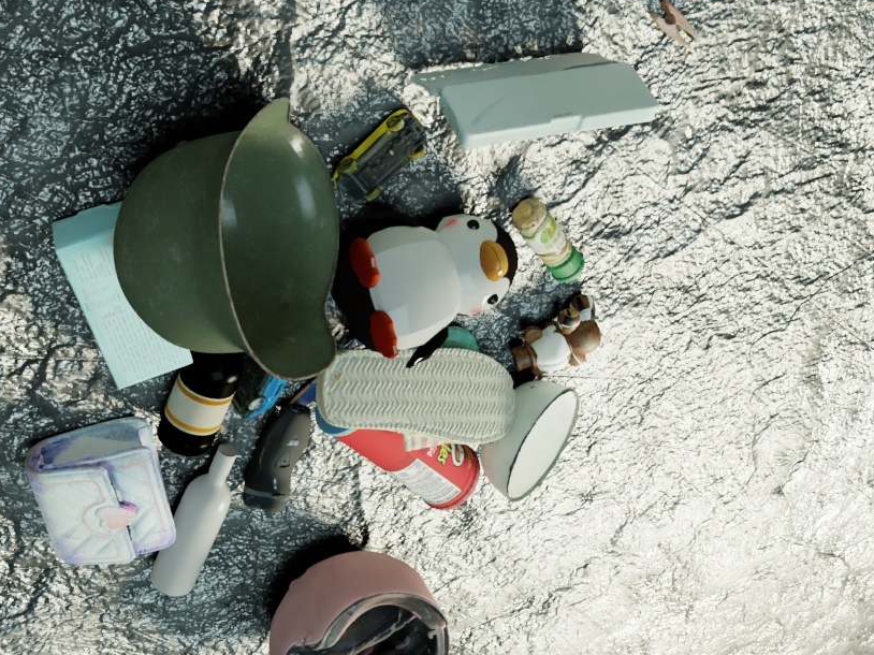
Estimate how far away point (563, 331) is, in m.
1.132
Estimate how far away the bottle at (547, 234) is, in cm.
108.2
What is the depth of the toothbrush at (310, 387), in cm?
108.0
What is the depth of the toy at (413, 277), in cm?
100.7
